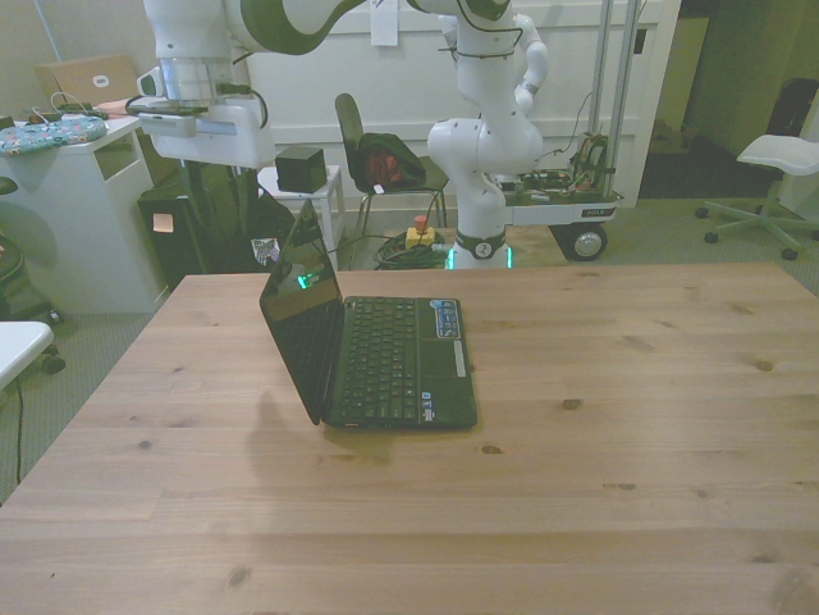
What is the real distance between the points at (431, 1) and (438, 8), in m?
0.015
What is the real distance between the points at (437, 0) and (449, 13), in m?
0.036
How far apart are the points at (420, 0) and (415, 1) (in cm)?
1.6
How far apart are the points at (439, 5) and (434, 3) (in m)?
0.011
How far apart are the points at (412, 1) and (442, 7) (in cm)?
7.0
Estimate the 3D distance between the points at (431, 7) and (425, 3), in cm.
1.3
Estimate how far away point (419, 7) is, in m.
0.894
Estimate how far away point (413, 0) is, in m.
0.881
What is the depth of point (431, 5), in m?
0.863
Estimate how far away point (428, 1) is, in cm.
85.9
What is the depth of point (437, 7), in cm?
85.7
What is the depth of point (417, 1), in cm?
88.2
